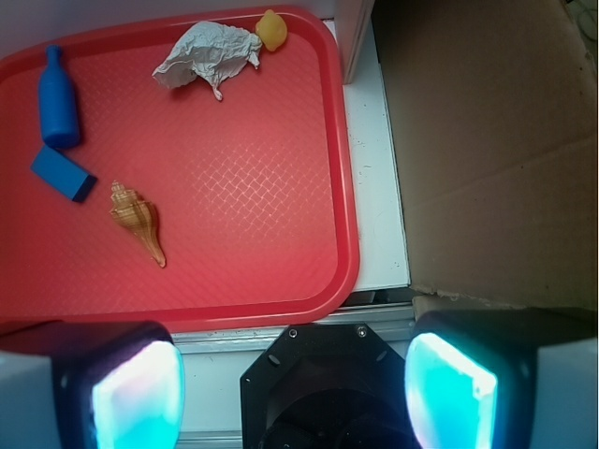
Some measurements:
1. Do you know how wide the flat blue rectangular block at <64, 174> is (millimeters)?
32 millimeters
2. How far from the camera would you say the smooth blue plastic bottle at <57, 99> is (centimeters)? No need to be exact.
29 centimeters
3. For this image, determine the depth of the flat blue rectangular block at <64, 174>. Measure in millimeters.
285 millimeters
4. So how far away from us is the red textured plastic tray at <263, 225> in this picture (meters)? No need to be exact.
0.29 meters
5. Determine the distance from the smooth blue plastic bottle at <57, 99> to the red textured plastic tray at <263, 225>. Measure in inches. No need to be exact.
9 inches
